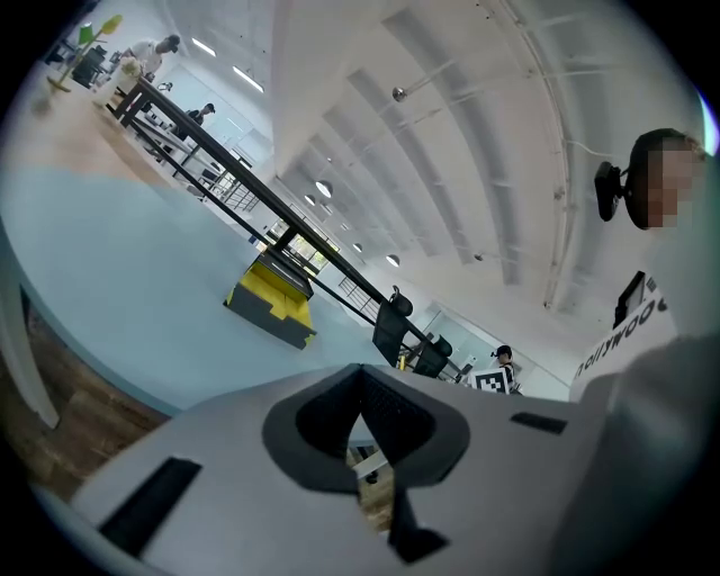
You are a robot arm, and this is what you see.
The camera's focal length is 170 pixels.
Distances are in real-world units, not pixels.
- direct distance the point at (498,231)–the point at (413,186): 226 cm
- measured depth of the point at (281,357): 30 cm
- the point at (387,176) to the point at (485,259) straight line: 345 cm
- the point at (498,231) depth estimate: 275 cm
